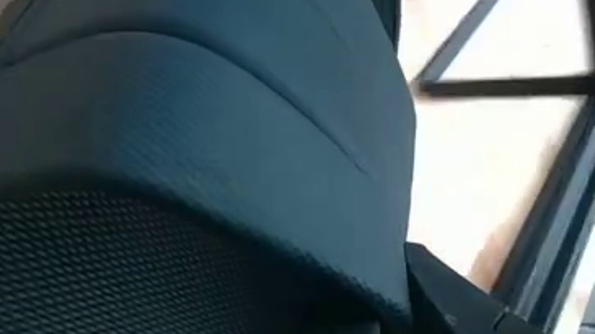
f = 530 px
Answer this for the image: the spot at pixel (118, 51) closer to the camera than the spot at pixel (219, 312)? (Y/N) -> Y
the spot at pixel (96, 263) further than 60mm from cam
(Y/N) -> Y
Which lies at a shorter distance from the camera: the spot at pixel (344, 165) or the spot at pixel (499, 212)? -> The closer one is the spot at pixel (344, 165).
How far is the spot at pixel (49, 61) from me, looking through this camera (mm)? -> 85mm from the camera.
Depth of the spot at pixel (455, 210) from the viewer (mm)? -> The spot at pixel (455, 210) sits about 283mm away.
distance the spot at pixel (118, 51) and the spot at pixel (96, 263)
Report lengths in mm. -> Around 55mm, point to point.
